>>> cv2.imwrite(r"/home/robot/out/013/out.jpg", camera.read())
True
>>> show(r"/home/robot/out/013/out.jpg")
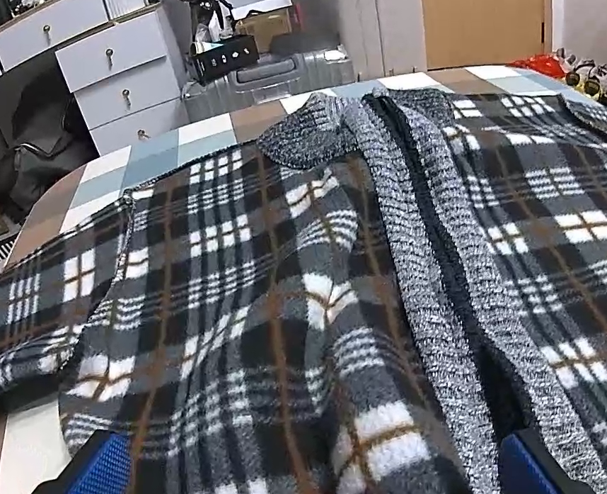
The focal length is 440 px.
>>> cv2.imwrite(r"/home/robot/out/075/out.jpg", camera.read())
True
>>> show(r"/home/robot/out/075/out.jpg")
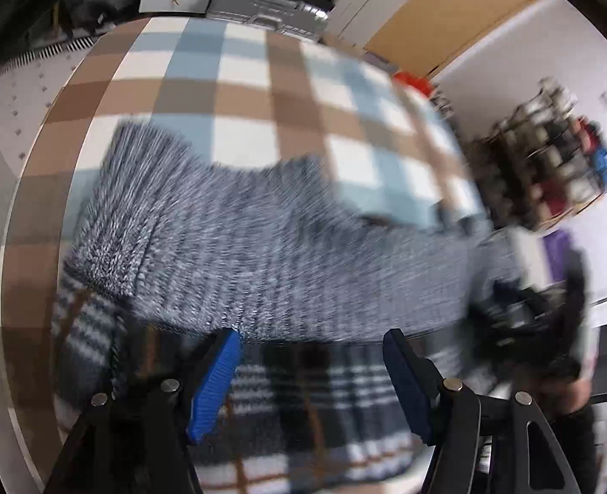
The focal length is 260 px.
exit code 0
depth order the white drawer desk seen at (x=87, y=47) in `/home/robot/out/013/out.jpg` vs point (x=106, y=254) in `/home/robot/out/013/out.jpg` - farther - The white drawer desk seen at (x=87, y=47) in `/home/robot/out/013/out.jpg`
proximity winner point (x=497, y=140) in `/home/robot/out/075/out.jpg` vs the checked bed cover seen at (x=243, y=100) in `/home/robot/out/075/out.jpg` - The checked bed cover seen at (x=243, y=100) in `/home/robot/out/075/out.jpg`
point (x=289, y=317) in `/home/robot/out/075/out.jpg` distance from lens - 5.3 inches
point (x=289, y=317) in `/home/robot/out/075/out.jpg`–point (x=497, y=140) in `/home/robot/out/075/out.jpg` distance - 69.4 inches
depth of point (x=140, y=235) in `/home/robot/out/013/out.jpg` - 11.9 inches
